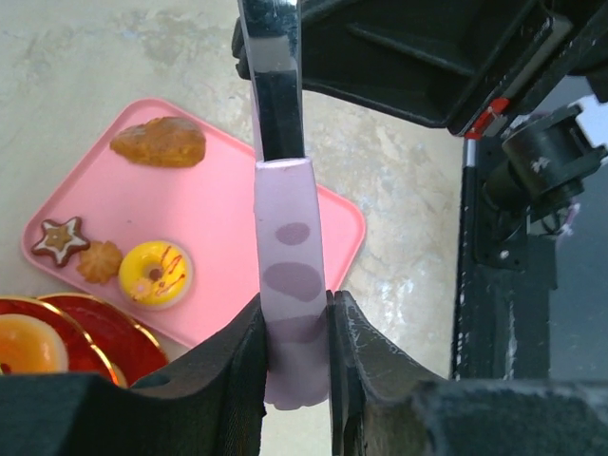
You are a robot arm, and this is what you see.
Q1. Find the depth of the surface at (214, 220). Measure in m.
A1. 0.452 m.

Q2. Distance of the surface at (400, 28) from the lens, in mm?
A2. 133 mm.

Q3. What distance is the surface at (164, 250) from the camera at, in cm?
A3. 40.7 cm.

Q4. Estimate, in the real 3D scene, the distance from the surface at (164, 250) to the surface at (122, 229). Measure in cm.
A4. 6.4 cm.

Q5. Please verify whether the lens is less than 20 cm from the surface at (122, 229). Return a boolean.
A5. False

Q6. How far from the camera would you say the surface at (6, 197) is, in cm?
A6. 43.2 cm.

